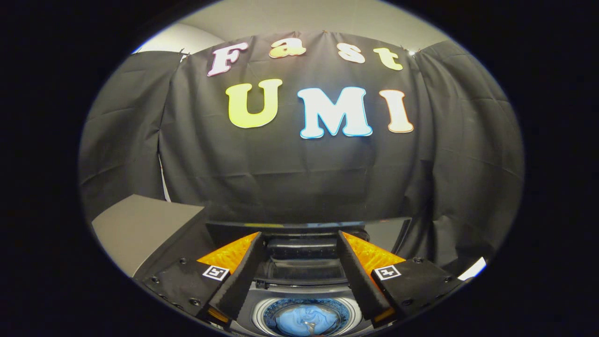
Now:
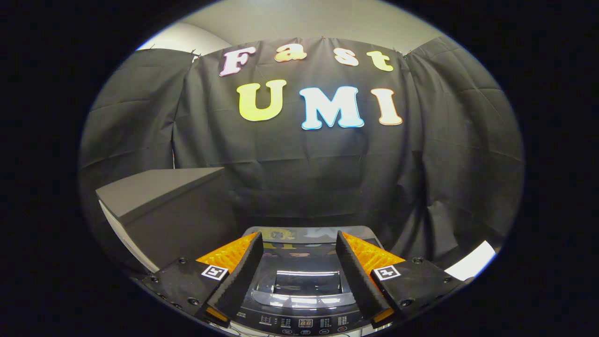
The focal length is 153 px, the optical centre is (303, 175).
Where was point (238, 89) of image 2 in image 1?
[228, 90]
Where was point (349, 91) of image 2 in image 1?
[355, 93]
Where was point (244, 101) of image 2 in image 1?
[234, 105]
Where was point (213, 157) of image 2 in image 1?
[202, 169]
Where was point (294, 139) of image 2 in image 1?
[291, 149]
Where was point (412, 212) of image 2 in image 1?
[416, 223]
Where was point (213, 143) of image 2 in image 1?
[201, 154]
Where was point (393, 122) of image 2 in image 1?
[403, 129]
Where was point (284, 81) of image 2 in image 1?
[280, 81]
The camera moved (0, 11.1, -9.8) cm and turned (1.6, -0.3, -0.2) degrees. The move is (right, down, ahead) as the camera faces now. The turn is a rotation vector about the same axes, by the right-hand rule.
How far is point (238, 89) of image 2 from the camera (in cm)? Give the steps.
In image 1: (228, 90)
Lens distortion: too large to triangulate
Depth: about 79.7 cm
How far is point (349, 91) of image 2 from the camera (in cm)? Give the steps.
In image 1: (355, 93)
Lens distortion: too large to triangulate
Depth: about 76.6 cm
